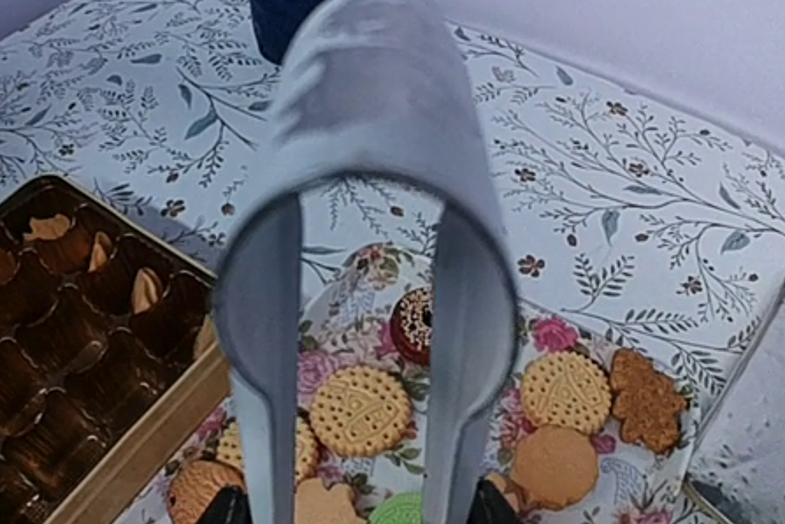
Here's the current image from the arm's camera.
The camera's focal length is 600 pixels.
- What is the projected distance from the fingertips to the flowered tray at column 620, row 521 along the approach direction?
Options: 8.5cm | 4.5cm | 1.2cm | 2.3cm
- 8.5cm
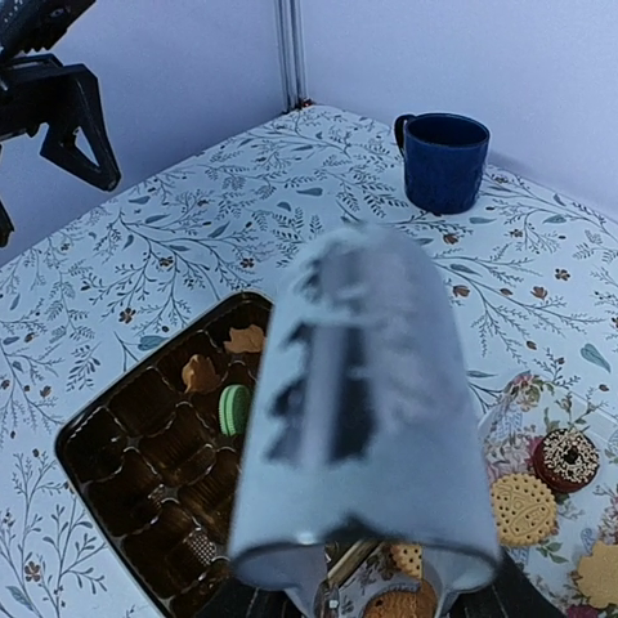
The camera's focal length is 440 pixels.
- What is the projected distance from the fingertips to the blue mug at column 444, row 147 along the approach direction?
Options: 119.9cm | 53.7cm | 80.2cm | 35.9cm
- 35.9cm
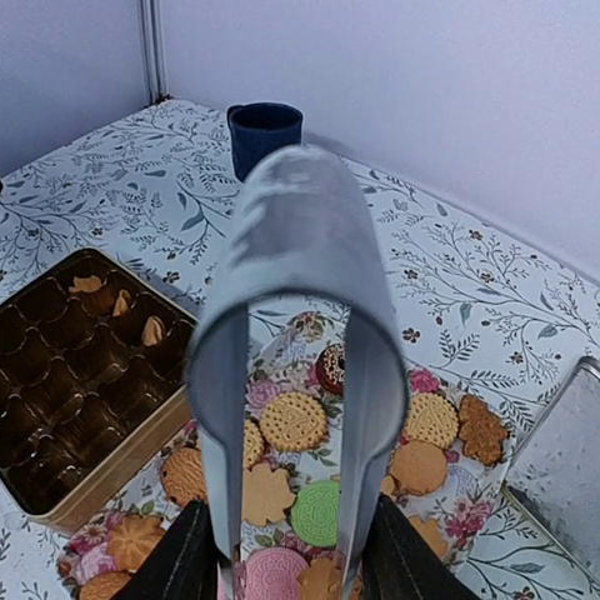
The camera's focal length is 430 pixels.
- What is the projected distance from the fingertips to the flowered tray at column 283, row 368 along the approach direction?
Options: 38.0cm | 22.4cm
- 22.4cm
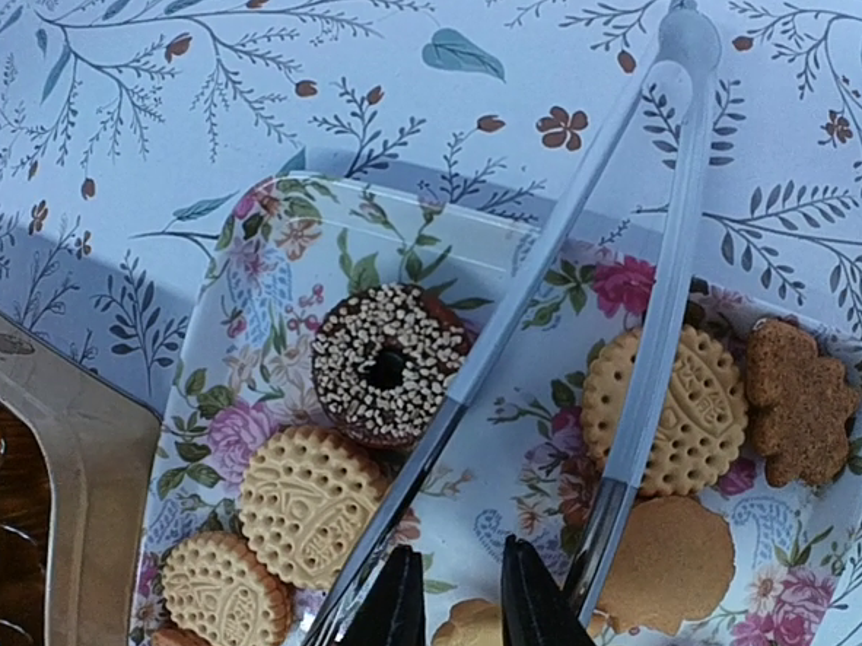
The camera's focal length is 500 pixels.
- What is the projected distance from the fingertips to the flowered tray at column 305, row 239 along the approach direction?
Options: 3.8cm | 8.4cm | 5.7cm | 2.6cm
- 8.4cm
